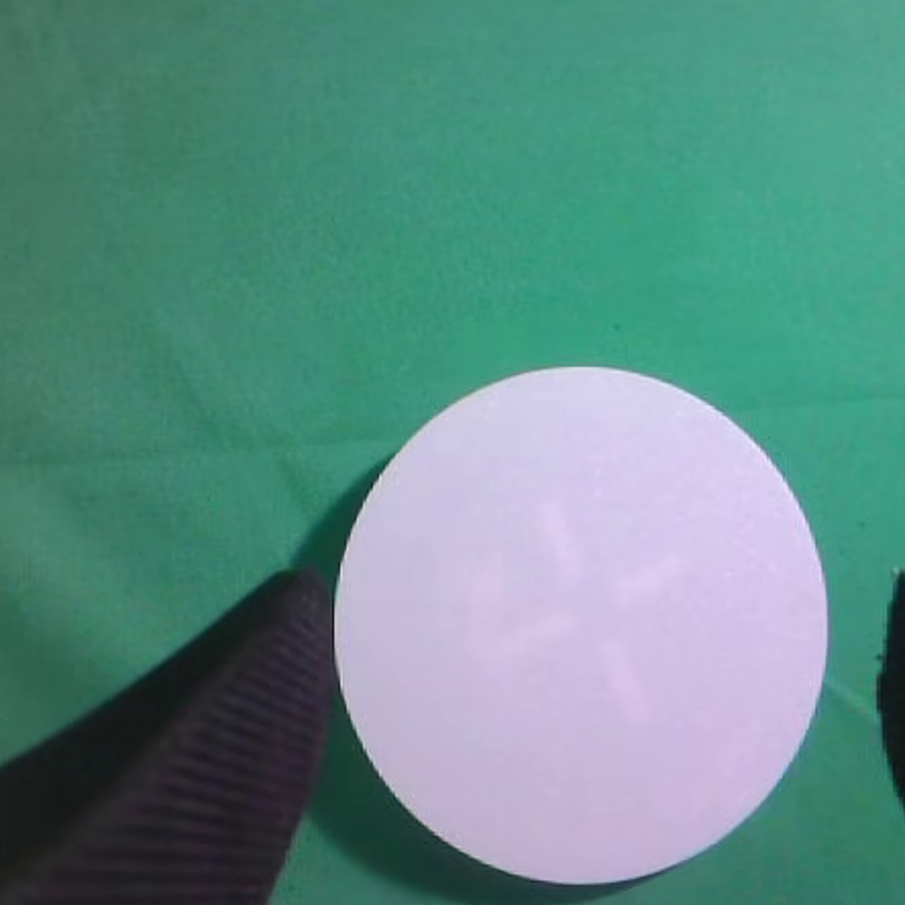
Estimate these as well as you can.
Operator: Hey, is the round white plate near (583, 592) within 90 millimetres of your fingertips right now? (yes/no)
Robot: No
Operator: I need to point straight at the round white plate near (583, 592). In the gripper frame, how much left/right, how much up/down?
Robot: 6 millimetres to the left; 60 millimetres down
